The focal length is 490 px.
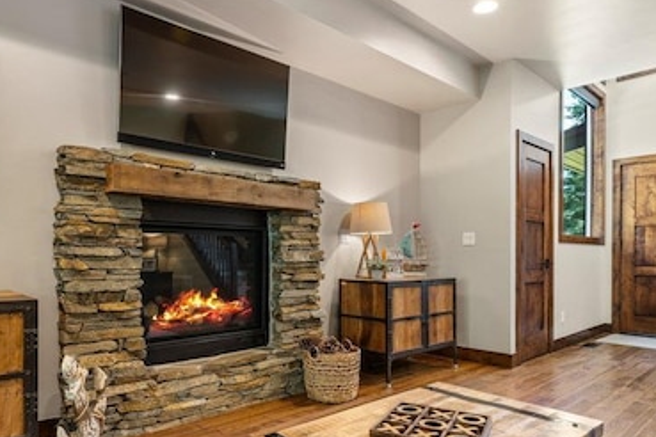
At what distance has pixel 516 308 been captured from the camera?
445cm

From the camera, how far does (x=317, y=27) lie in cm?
322

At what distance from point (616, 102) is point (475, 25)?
3753 mm

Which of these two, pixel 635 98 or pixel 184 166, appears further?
pixel 635 98

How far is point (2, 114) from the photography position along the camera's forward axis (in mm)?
2428

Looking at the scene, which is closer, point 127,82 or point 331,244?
point 127,82

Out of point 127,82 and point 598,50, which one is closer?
point 127,82

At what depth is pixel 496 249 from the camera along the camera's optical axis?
454cm

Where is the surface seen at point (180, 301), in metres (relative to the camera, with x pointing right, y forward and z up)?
(-0.99, 3.15, -0.56)

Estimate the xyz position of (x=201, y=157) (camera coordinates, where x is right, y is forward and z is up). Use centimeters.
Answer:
(-85, 323, 39)

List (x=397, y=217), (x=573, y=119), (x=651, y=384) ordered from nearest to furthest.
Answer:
(x=651, y=384), (x=397, y=217), (x=573, y=119)

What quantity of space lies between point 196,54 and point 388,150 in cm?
219

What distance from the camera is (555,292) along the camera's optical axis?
5.24m

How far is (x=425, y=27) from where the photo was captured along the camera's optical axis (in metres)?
3.98

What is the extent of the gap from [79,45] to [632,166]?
21.1ft

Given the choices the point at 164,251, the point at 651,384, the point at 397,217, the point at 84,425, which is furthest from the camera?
the point at 397,217

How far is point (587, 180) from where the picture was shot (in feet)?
21.8

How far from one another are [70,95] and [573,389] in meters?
3.96

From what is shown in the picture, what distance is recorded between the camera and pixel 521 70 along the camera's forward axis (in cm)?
474

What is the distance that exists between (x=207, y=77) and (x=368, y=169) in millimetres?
1838

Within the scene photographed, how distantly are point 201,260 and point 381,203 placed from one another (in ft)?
5.35

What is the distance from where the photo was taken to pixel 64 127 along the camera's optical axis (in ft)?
8.70

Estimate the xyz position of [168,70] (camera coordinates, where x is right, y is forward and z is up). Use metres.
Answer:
(-0.99, 3.01, 0.89)
